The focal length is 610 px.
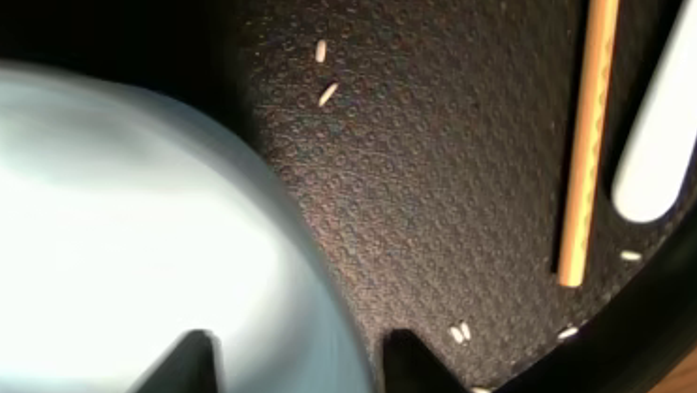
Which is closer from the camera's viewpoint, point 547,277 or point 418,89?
point 418,89

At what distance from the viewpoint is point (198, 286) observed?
0.152m

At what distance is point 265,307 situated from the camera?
6.04 inches

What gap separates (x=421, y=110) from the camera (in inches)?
6.36

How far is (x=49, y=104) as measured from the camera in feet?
0.405

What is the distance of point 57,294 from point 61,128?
4.3 centimetres

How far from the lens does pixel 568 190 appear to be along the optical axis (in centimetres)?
18.2

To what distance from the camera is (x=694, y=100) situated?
0.177 meters

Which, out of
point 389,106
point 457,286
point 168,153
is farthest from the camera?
point 457,286

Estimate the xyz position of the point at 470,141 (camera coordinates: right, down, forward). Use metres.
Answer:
(0.033, -0.015, 0.169)

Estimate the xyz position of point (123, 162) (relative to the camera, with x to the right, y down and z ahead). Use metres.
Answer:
(-0.051, -0.008, 0.135)

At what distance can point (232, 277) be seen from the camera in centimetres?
15.2

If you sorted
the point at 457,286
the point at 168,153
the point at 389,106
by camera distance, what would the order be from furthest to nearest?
1. the point at 457,286
2. the point at 389,106
3. the point at 168,153

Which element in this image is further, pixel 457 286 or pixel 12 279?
pixel 457 286

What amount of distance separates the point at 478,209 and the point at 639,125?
0.168 ft

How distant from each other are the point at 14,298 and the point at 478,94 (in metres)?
0.128

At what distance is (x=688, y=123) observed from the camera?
17.9cm

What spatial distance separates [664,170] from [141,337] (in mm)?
152

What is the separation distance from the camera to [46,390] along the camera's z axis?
0.152 m

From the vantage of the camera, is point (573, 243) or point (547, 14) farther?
point (573, 243)

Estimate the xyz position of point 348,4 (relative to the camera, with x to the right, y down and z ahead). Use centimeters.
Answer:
(0.0, -4.7, 14.7)

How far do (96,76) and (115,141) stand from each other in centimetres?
1.7

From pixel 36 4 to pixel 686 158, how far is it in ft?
0.586
